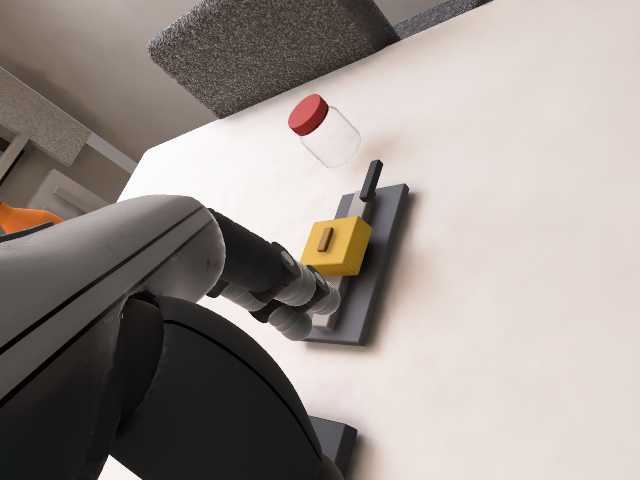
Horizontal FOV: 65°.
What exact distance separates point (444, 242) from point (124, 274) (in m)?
0.471

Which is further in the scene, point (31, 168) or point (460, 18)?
point (31, 168)

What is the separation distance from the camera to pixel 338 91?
0.854m

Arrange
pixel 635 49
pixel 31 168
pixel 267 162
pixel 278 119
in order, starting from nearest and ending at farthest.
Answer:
pixel 635 49 → pixel 267 162 → pixel 278 119 → pixel 31 168

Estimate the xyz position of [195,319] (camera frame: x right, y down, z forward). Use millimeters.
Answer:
(-21, 14, 87)

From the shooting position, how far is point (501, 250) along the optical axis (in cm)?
47.7

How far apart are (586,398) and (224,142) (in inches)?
34.05

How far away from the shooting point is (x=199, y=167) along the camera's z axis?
3.549 feet

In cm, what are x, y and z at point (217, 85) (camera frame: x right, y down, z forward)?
(-21.3, -32.1, 104.7)

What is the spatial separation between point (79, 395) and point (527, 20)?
699 millimetres

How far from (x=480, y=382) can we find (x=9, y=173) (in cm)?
275.1

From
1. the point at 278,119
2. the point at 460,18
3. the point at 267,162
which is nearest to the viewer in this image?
the point at 460,18

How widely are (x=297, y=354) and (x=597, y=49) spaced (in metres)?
0.463

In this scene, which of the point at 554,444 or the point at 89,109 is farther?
the point at 89,109

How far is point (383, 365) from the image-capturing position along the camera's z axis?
496mm

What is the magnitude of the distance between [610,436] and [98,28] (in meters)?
2.265

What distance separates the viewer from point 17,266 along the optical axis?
7.0 cm

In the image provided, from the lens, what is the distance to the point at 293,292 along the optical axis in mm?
180

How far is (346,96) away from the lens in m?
0.827

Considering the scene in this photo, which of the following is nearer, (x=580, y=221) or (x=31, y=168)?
(x=580, y=221)

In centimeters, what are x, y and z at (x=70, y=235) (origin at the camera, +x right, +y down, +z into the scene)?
(-4.3, -0.1, 8.7)

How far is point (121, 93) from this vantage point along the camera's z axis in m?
2.420

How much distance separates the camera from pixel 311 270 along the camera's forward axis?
0.644 ft
